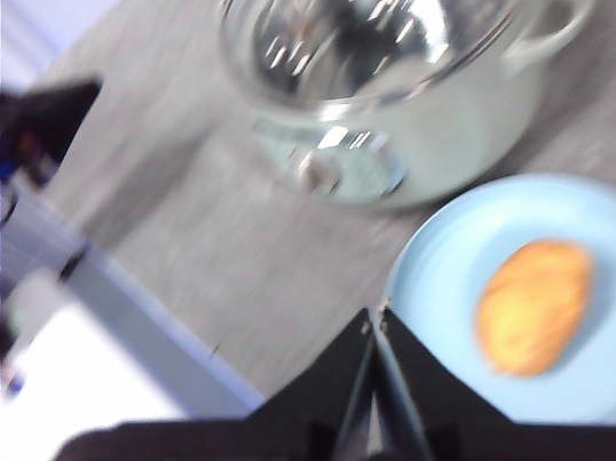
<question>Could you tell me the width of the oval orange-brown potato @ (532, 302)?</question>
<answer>Roughly 5.9 cm</answer>
